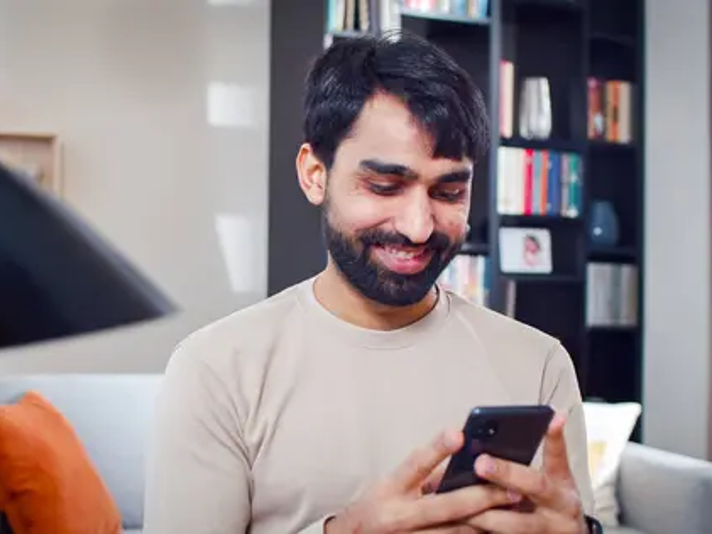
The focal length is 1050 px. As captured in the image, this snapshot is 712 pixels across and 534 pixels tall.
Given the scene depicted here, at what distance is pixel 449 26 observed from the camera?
371cm

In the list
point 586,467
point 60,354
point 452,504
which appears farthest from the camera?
point 60,354

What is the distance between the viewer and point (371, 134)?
1.19 metres

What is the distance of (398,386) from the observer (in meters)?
1.19

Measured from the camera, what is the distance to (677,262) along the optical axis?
12.8 ft

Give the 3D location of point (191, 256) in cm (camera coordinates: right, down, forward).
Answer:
(-57, -4, 363)

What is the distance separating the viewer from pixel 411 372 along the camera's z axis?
1.20 meters

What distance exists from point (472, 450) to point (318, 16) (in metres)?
2.65

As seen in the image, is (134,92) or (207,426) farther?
(134,92)

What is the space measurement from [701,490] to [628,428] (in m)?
0.37

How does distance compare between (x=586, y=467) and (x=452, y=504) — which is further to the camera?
(x=586, y=467)

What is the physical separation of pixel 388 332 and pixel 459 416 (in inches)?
5.0

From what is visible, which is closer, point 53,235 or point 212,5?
point 53,235

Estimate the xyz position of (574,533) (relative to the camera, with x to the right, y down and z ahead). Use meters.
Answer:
(0.22, 0.27, 1.07)

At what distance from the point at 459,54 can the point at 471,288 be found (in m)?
0.87

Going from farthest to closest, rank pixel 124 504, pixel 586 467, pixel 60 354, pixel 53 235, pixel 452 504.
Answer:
pixel 60 354 > pixel 124 504 > pixel 586 467 > pixel 452 504 > pixel 53 235

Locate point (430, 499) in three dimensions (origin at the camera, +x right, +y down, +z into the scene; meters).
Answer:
(0.07, 0.23, 1.03)

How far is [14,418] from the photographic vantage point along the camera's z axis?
2364mm

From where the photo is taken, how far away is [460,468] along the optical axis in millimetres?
1018

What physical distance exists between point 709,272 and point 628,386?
0.66 meters

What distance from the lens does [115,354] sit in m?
3.57

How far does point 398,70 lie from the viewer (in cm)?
119

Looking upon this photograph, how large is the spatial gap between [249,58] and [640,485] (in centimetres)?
194
